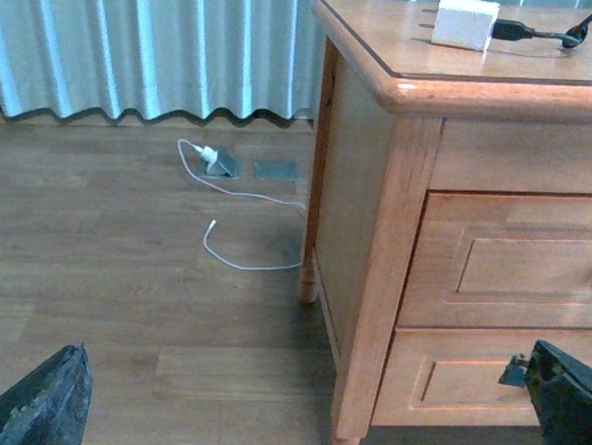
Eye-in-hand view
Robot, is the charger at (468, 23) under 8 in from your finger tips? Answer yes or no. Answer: No
